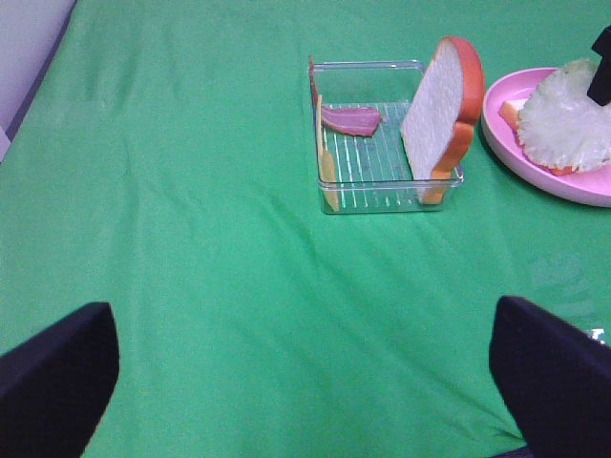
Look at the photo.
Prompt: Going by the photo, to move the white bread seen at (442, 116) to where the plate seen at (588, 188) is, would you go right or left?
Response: right

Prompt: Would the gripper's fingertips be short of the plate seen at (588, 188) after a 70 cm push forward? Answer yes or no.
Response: no

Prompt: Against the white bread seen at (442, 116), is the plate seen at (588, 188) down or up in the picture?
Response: down

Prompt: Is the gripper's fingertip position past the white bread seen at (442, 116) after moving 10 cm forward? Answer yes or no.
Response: no

